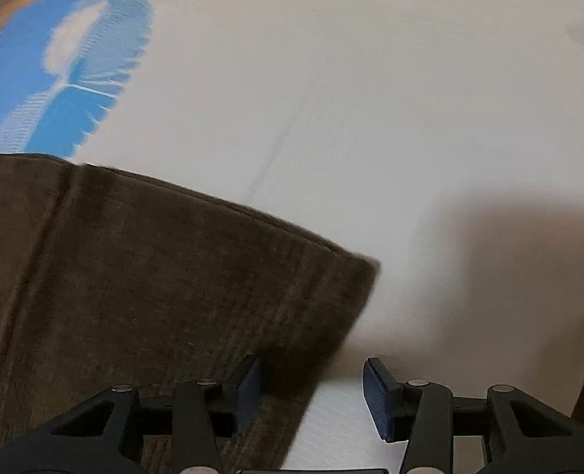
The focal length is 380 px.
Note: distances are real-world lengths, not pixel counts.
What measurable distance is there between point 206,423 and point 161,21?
0.349 metres

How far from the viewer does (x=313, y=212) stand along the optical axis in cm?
17.7

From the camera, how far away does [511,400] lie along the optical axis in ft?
0.242

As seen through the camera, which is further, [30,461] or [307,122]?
[307,122]

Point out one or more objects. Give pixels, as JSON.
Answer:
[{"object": "bed", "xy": [420, 111]}]

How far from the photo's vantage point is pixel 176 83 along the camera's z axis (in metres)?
0.250

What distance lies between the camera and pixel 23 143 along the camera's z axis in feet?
1.096

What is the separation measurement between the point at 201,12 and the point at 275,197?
0.206 metres

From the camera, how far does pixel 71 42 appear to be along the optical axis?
0.384m

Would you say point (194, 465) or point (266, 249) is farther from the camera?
point (266, 249)

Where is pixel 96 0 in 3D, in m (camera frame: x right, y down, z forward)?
(-0.274, -0.334, 0.403)

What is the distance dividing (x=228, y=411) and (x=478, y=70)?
194 mm

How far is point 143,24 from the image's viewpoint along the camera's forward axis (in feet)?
1.024

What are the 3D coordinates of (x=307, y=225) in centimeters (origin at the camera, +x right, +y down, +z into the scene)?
(0.7, -0.5, 17.6)

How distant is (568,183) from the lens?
0.459 ft

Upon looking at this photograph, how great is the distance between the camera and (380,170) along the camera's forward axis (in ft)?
0.566

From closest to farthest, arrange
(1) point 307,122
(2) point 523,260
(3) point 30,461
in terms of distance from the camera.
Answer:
(3) point 30,461, (2) point 523,260, (1) point 307,122

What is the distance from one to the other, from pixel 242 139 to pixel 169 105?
77 mm
